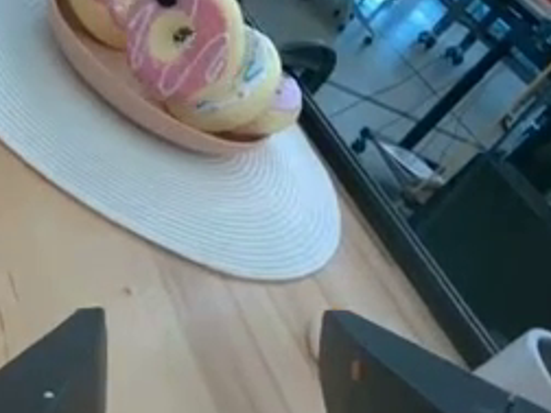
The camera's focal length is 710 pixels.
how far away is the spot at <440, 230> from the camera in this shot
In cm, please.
~227.9 centimetres
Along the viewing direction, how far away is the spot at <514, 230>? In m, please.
~2.185 metres
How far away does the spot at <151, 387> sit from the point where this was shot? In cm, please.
~31.0 centimetres
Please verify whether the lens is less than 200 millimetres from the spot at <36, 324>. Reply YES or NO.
NO
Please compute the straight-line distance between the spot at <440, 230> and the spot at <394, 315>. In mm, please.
~1801 millimetres
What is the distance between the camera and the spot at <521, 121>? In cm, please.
~294.7 centimetres
